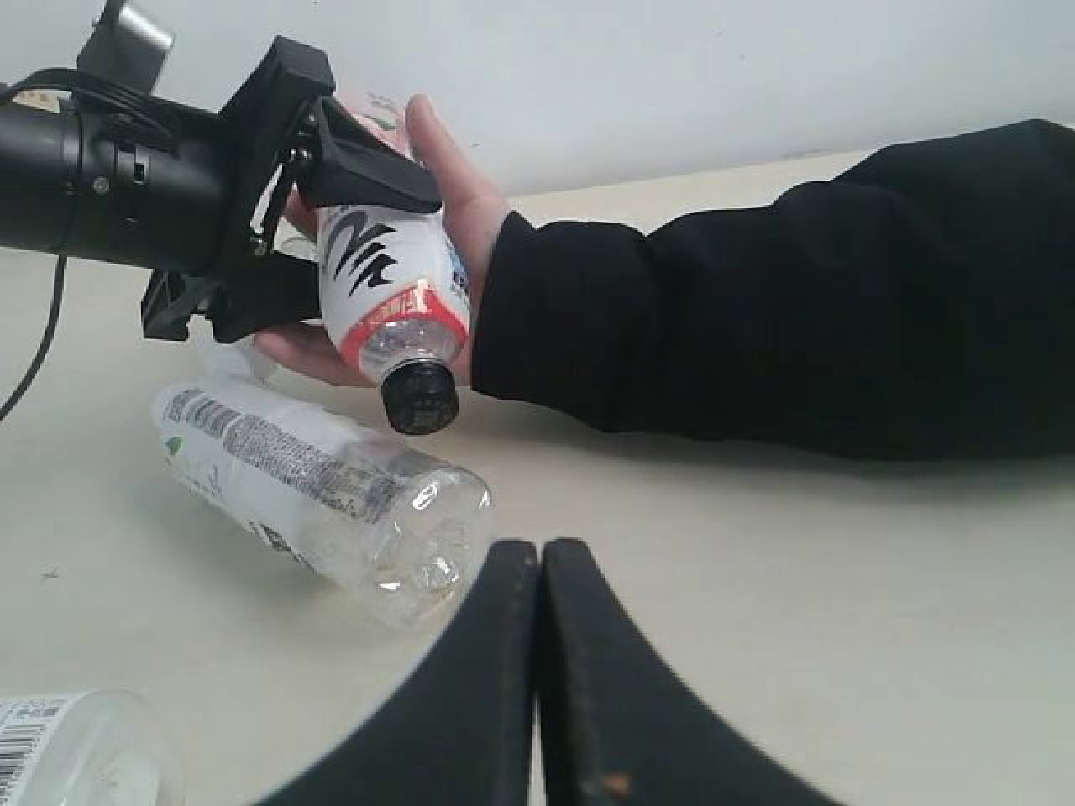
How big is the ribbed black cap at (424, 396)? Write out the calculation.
Physical size ≈ 2.5 cm
Edge pixels: (385, 407), (455, 389)
Apparent size = √((455 - 385)² + (407 - 389)²) = 72 px
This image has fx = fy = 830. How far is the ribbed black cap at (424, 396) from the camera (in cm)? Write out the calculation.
Depth = focal length × physical size / apparent size = 830 × 2.5 / 72 = 28.8 cm
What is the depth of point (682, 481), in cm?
38.0
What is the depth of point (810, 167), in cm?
62.3
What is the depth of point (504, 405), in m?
0.45
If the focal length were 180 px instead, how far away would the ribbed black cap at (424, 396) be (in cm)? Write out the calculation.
Depth = focal length × physical size / apparent size = 180 × 2.5 / 72 = 6.2 cm
